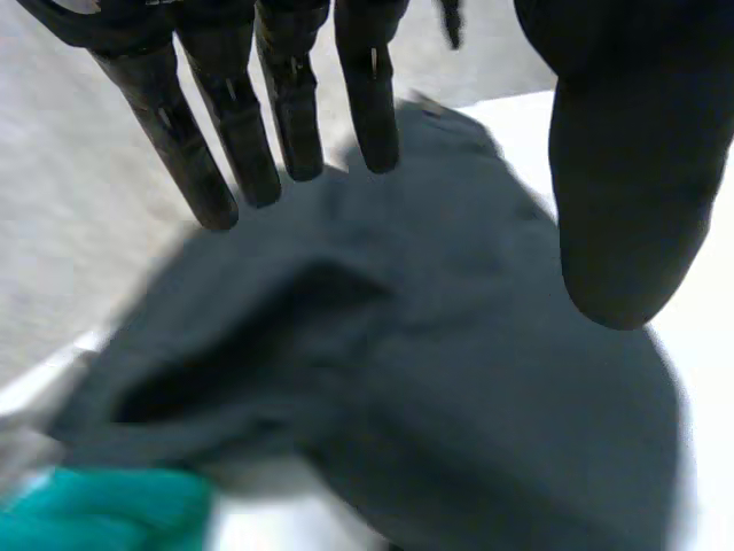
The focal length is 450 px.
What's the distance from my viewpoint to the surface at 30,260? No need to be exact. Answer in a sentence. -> That's 656 mm.
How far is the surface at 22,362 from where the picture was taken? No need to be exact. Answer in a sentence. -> I'd say 672 mm.
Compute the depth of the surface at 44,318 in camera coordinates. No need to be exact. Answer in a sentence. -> The camera is 680 mm from the surface at 44,318.
